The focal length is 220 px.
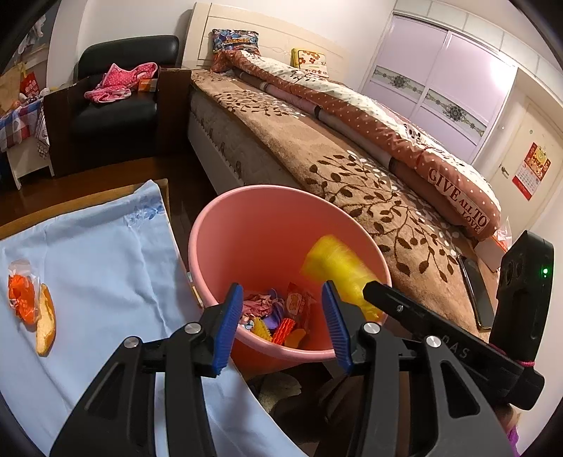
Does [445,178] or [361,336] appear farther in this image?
[445,178]

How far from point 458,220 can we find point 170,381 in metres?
0.579

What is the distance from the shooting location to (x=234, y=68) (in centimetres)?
108.9

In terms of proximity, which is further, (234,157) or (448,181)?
(234,157)

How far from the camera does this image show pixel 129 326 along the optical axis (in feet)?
0.470

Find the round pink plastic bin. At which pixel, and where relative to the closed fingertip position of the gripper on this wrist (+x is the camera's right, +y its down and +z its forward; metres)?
[267,228], offset (-0.021, -0.040, 0.178)

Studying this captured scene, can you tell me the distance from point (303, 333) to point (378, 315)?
0.579 ft

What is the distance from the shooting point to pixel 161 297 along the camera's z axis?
16.9cm

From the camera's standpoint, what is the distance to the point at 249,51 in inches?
46.59

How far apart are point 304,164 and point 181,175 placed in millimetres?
860

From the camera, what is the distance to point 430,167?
15.16 inches

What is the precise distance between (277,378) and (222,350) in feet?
1.834

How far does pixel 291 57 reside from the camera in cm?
153.0

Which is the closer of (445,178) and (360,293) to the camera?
(360,293)

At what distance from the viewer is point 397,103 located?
2.076 metres

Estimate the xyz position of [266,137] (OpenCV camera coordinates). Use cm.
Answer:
(-4.0, -23.8, 50.6)

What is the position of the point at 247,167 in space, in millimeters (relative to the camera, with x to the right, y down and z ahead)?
(-101, -190, 612)

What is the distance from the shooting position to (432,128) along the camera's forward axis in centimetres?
182.9
